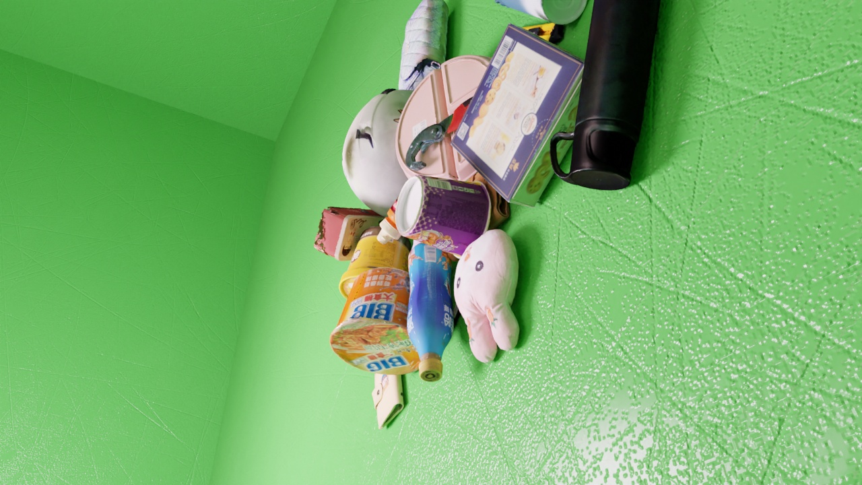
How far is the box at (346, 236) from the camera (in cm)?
116.0
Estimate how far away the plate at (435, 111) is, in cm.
96.5
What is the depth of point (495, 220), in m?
0.87
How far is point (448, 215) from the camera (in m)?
0.79
